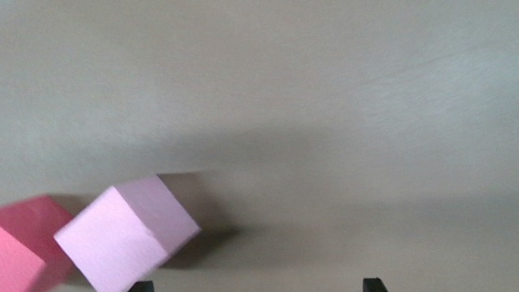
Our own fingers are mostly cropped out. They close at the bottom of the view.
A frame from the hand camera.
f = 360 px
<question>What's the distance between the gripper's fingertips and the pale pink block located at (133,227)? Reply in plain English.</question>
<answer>Distance from the fingertips to the pale pink block located at (133,227): 11.8 cm.</answer>
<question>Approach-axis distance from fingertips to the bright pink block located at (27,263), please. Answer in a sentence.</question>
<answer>To be level with the bright pink block located at (27,263), the gripper must still advance 8.9 cm.</answer>
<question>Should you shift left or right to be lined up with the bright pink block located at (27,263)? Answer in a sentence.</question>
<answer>Horizontally, the bright pink block located at (27,263) is offset from the gripper to the left.</answer>
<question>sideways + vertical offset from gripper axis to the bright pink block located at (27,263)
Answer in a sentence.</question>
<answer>The alignment correction needed for the bright pink block located at (27,263) in the tool frame is 17.3 cm left and 2.9 cm down.</answer>
